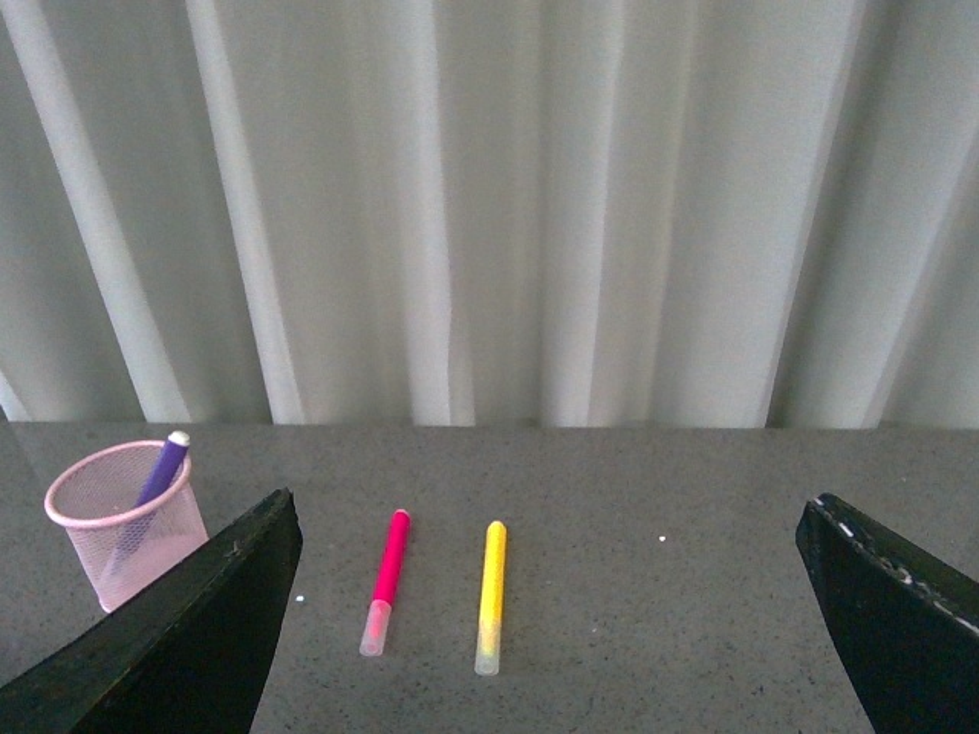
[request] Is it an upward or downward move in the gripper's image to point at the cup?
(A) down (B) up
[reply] (A)
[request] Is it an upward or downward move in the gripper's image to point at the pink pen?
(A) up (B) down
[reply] (B)
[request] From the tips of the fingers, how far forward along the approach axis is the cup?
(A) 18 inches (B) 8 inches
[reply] (B)
